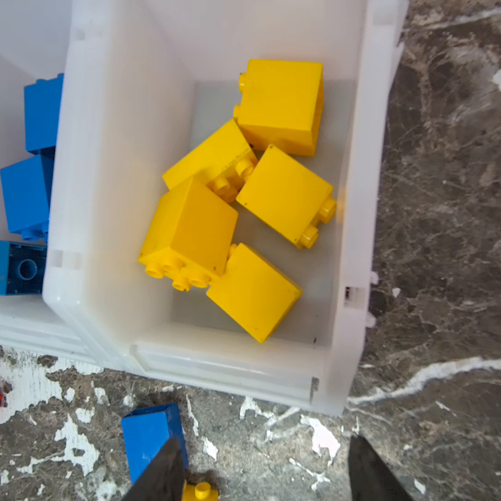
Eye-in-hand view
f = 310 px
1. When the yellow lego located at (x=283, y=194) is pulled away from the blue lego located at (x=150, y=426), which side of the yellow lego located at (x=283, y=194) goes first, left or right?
right
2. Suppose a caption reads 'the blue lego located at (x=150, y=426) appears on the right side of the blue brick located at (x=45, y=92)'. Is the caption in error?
no
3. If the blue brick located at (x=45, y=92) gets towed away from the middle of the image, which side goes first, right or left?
left
